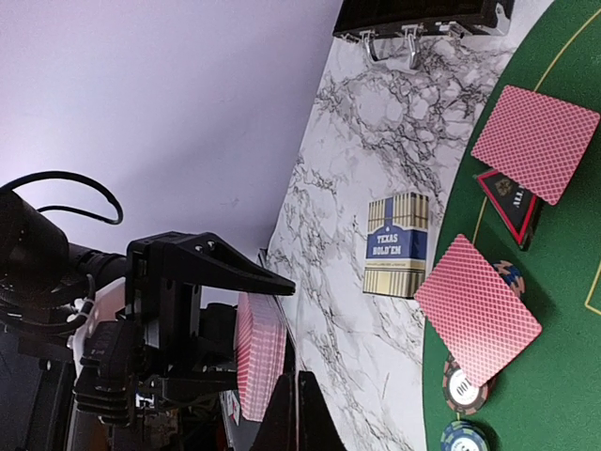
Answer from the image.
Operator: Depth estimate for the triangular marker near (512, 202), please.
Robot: 17.5 centimeters
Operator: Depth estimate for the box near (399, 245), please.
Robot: 26.6 centimeters
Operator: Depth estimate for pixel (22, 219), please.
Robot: 14.3 centimeters
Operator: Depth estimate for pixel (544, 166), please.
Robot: 15.2 centimeters
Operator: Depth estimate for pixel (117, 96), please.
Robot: 48.3 centimeters
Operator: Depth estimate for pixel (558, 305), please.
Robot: 14.1 centimeters
